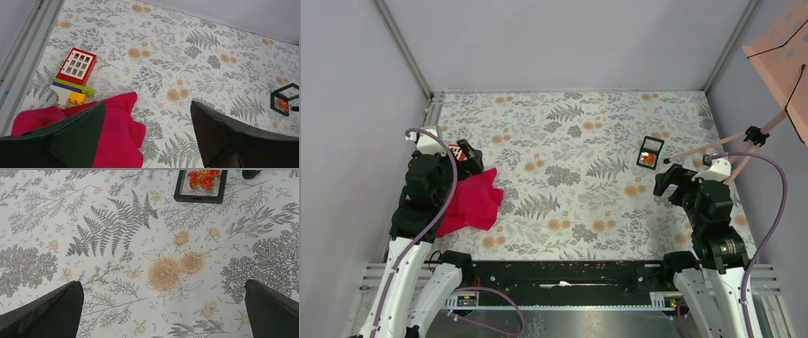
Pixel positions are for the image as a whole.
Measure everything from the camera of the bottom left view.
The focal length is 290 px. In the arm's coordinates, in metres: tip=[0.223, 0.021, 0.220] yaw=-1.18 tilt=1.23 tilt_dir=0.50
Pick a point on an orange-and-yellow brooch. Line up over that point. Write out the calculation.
Orange-and-yellow brooch: at (203, 177)
Spot straight below the gripper: (219, 323)
Error right in the image ≈ -0.009 m
Error up in the image ≈ 0.197 m
Image right, in the arm's axes = (cos(yaw), sin(yaw)) = (cos(-1.18), sin(-1.18)) = (0.381, -0.925)
Image up, in the arm's axes = (-sin(yaw), cos(yaw)) = (0.925, 0.381)
Move = error right × image right + error up × image up = -0.009 × (0.381, -0.925) + 0.197 × (0.925, 0.381) = (0.179, 0.083) m
Target = tip + move = (0.223, 0.021) + (0.179, 0.083) = (0.402, 0.104) m
Distance to move = √(0.179² + 0.083²) = 0.197 m
Lined up to begin with (within 0.02 m)? 0.197 ≥ 0.02, so no
